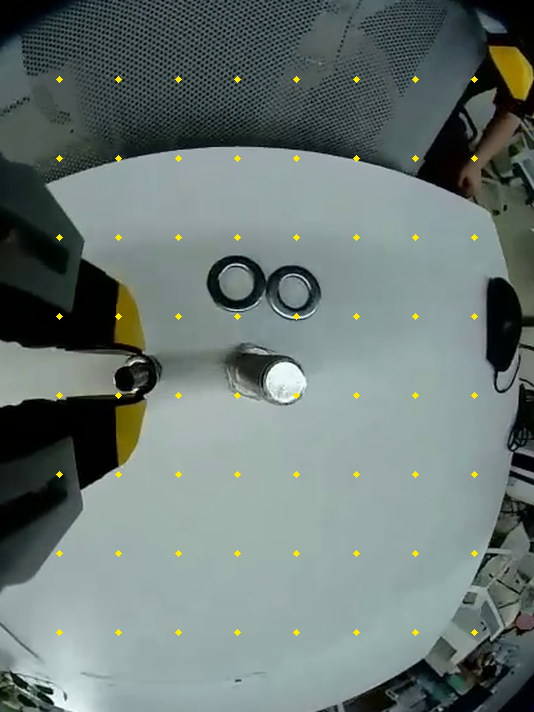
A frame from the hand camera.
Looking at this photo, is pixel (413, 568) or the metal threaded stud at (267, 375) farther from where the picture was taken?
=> Pixel (413, 568)
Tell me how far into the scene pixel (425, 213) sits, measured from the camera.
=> 21.3 centimeters
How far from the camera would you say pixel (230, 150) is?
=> 16.1 centimeters
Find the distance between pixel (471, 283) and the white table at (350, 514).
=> 26.7 centimeters
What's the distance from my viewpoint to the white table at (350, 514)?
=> 19.0 centimeters
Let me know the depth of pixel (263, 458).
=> 17.0 centimeters
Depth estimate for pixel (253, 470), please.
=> 16.8 centimeters
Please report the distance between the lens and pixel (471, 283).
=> 23.2 centimeters
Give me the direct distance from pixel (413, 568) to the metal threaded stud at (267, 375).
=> 33.6 centimeters
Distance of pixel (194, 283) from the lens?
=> 15.7 centimeters
